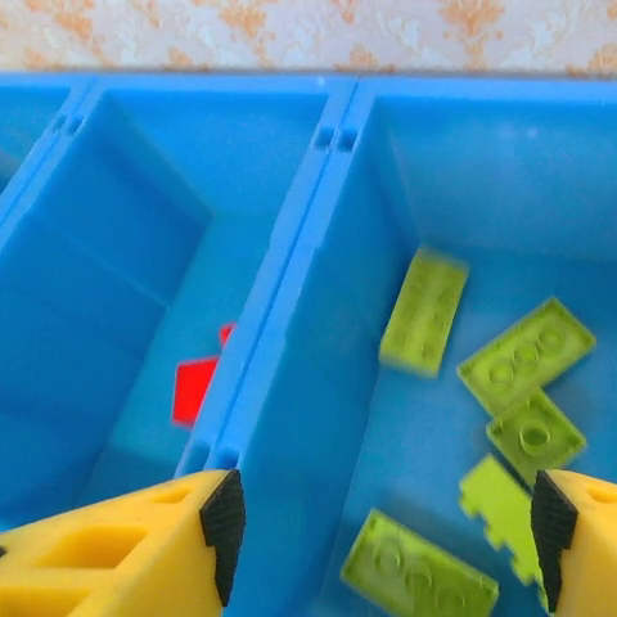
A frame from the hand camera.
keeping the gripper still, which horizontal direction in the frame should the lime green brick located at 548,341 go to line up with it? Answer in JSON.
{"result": "left"}
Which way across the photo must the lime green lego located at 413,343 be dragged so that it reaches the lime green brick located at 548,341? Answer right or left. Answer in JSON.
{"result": "right"}
